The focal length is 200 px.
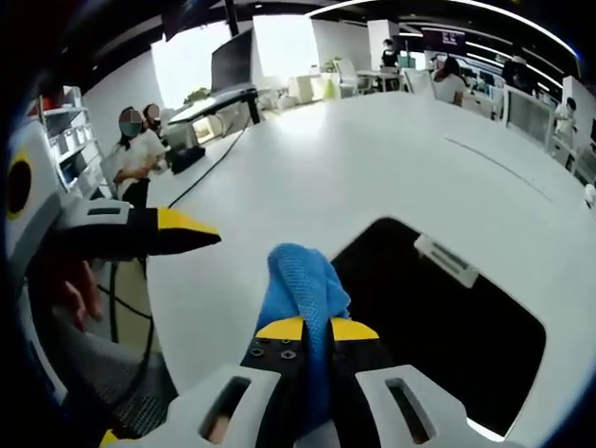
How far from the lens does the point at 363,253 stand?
16.6cm

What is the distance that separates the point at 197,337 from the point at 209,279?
0.059 m

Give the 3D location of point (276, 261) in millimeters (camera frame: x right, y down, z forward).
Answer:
(-14, 24, 127)

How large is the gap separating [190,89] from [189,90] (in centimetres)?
2.7

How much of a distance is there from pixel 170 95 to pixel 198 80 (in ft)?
2.050

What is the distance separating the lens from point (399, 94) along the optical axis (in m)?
0.725

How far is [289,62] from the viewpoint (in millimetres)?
3723

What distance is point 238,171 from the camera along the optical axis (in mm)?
324

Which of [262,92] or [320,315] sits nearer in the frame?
[320,315]

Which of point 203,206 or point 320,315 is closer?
point 320,315

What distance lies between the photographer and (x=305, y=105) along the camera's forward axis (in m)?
3.843

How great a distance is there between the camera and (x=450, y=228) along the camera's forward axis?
166 mm

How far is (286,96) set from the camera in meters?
3.961

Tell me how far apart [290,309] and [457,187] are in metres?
0.264

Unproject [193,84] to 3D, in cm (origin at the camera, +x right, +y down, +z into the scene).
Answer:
(-214.0, -280.0, 288.5)

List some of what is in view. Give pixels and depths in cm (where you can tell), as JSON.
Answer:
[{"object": "white table", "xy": [372, 157], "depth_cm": 28.5}, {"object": "cleaning cloth", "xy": [302, 277], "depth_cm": 11.4}, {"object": "mirror", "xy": [438, 330]}]

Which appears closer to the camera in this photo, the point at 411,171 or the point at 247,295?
the point at 247,295

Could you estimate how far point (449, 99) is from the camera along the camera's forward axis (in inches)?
46.95
